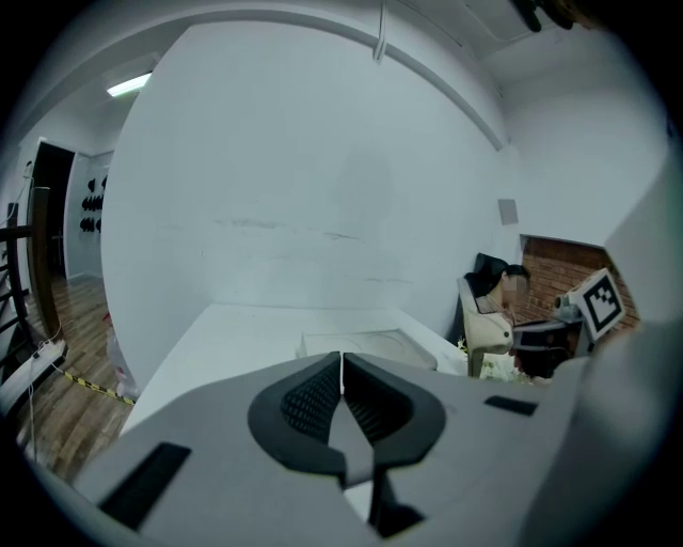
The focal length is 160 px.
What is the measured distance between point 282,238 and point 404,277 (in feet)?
1.84

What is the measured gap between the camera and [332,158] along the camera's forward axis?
1.678 feet

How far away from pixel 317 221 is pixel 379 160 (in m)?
0.36

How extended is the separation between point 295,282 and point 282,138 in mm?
515

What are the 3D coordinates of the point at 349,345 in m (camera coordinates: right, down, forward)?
(0.015, 0.145, 0.309)

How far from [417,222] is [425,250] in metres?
0.15

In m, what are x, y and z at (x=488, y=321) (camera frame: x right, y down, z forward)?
(0.208, 0.067, 0.179)

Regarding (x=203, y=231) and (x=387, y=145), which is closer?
(x=203, y=231)

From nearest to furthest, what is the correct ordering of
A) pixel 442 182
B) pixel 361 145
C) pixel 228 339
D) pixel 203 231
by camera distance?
pixel 228 339 → pixel 203 231 → pixel 361 145 → pixel 442 182

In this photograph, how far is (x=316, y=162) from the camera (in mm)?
499

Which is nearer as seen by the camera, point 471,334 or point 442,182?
point 471,334

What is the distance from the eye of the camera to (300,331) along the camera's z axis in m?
0.45

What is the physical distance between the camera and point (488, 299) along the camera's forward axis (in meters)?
0.79

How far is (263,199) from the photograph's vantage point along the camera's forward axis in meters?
0.47

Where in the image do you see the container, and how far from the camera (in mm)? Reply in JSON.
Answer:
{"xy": [368, 344], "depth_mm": 323}

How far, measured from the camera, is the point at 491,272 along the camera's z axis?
91.9cm

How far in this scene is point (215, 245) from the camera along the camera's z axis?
452mm

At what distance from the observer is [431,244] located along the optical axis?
753 mm
